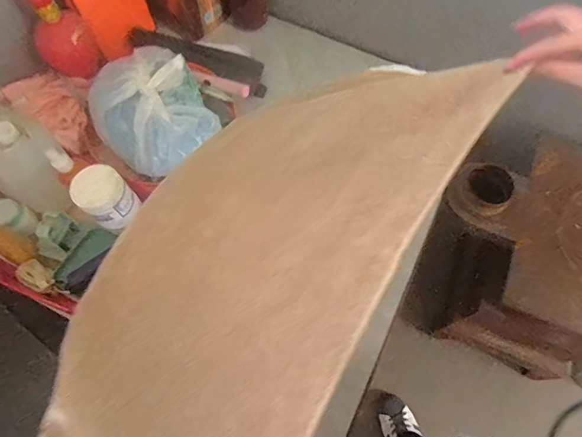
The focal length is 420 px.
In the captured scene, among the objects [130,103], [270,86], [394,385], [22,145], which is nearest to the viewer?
[22,145]

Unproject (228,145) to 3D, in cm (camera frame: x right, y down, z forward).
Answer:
(-7.7, -8.9, 51.2)

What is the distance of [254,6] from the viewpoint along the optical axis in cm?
95.2

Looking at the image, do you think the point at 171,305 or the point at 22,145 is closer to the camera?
the point at 171,305

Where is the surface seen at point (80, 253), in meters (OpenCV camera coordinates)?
(-0.380, 0.062, 0.756)

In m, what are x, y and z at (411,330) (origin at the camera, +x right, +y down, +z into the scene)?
(0.371, 0.342, 1.286)

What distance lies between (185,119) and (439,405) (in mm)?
1068

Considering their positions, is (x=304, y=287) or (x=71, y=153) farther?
(x=71, y=153)

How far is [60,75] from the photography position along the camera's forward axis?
0.804m

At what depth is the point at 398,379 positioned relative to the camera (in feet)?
4.078

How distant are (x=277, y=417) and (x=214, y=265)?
16.4 cm

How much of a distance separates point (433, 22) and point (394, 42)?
98 mm

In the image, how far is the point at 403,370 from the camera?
1.253 metres

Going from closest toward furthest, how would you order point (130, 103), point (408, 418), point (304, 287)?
point (304, 287) < point (130, 103) < point (408, 418)

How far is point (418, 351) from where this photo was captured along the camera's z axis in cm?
127.1

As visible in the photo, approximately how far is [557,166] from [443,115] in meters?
0.540

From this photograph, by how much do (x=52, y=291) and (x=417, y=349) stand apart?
100.7 cm

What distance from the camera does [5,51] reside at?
757mm

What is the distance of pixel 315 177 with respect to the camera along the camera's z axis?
0.461 meters

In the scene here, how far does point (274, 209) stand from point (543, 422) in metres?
1.177

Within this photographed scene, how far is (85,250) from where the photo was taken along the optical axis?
76.4cm

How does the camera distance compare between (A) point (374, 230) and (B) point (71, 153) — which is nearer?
(A) point (374, 230)

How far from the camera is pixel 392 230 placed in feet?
1.354
